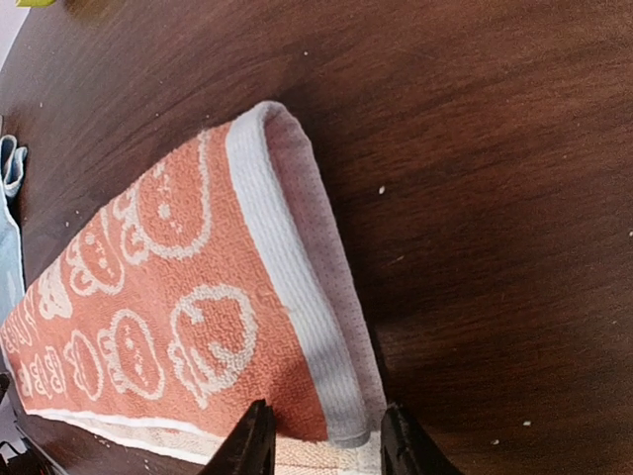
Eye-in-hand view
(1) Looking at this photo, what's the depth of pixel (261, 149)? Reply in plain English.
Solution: Maybe 8.2 centimetres.
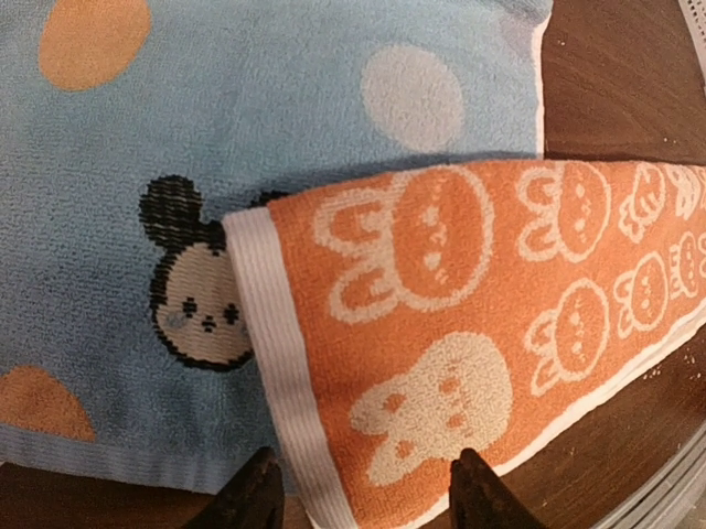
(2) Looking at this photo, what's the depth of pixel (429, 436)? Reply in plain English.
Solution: Maybe 11.6 centimetres.
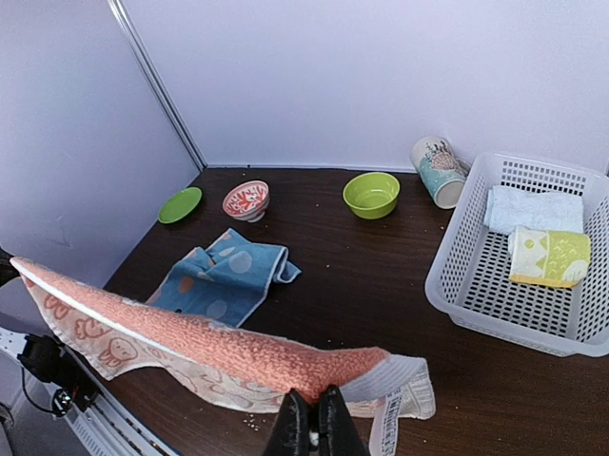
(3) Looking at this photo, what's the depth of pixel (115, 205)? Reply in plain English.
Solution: Maybe 82.3 centimetres.
